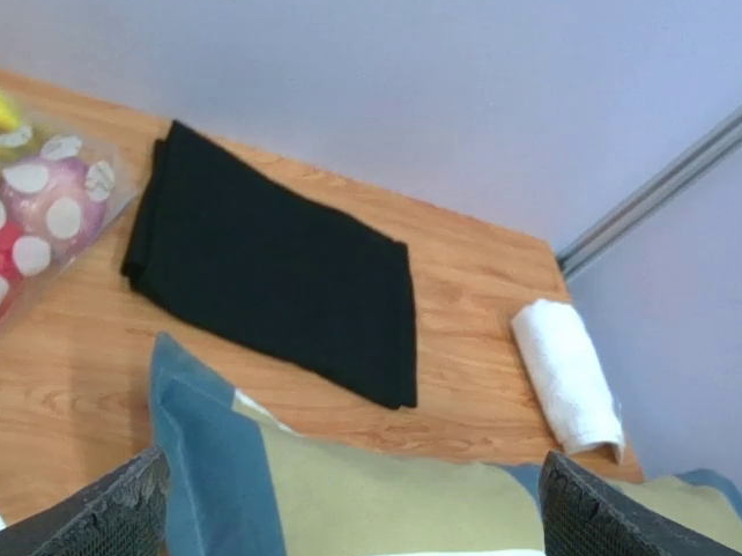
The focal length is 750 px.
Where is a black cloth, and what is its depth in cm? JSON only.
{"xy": [261, 265], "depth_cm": 70.5}
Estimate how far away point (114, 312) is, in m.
0.60
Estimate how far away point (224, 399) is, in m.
0.55
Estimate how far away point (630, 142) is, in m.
0.94
